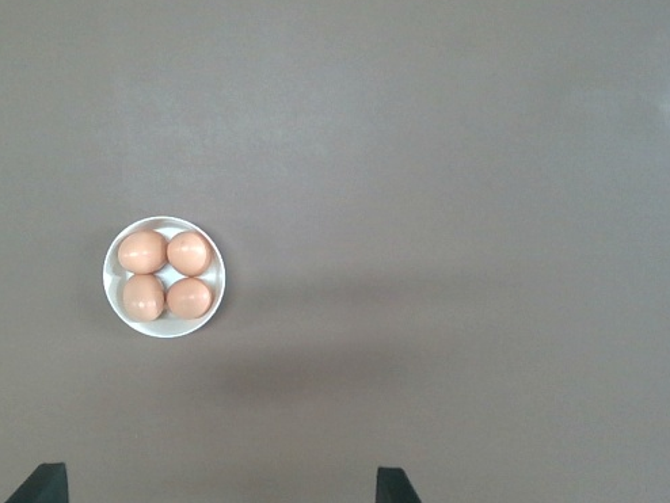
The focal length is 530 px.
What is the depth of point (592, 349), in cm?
56.9
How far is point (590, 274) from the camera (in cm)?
55.7
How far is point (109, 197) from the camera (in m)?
0.547
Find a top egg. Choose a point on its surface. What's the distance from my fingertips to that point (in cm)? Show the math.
Where the fingertips would meet: at (227, 479), depth ≈ 16.4 cm
Top egg: at (187, 252), depth ≈ 50.6 cm
Ahead = object depth - fingertip depth = 50.6 - 16.4 = 34.2 cm
Right of the fingertips ≈ -6.1 cm
Down from the fingertips ≈ -9.4 cm
Straight-line distance = sqrt(ahead^2 + right^2 + down^2) = sqrt(34.2^2 + (-6.1)^2 + (-9.4)^2) = 36.0 cm
